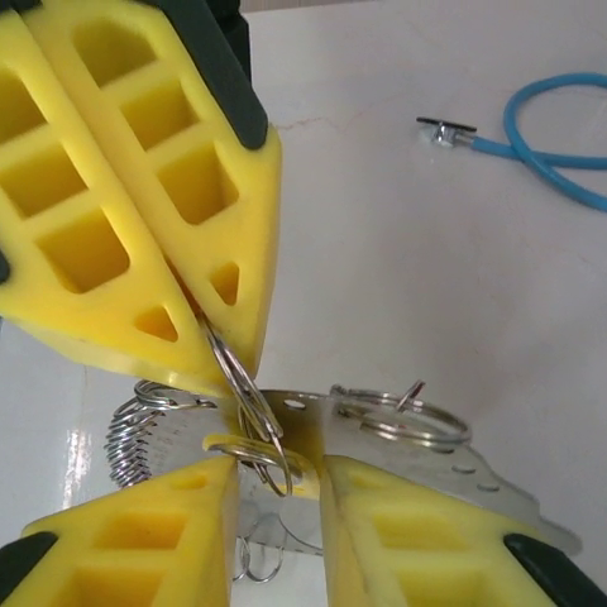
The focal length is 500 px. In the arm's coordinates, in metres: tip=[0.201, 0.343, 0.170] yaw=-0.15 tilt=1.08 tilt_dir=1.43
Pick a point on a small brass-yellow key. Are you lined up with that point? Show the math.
Small brass-yellow key: pixel (251, 444)
Where the gripper would land if lowered vertically: (280, 578)
Error right in the image ~ -0.005 m
Error up in the image ~ 0.005 m
Image right, in the arm's axes = (cos(yaw), sin(yaw)) = (cos(-0.15), sin(-0.15)) = (0.989, -0.149)
Image up, in the arm's axes = (-sin(yaw), cos(yaw)) = (0.149, 0.989)
Move = error right * image right + error up * image up = -0.005 * (0.989, -0.149) + 0.005 * (0.149, 0.989) = (-0.004, 0.006) m
New position = tip + move = (0.201, 0.343) + (-0.004, 0.006) = (0.197, 0.349) m
Distance to move = sqrt((-0.004)**2 + 0.006**2) = 0.007 m
Lined up (within 0.02 m)? 0.007 < 0.02, so yes
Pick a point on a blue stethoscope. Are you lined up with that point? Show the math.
Blue stethoscope: pixel (594, 162)
Where the gripper would land if lowered vertically: (280, 578)
Error right in the image ~ 0.230 m
Error up in the image ~ 0.269 m
Image right, in the arm's axes = (cos(yaw), sin(yaw)) = (cos(-0.15), sin(-0.15)) = (0.989, -0.149)
Image up, in the arm's axes = (-sin(yaw), cos(yaw)) = (0.149, 0.989)
Move = error right * image right + error up * image up = 0.230 * (0.989, -0.149) + 0.269 * (0.149, 0.989) = (0.268, 0.232) m
New position = tip + move = (0.201, 0.343) + (0.268, 0.232) = (0.469, 0.575) m
Distance to move = sqrt(0.268**2 + 0.232**2) = 0.354 m
Lined up (within 0.02 m)? 0.354 >= 0.02, so no
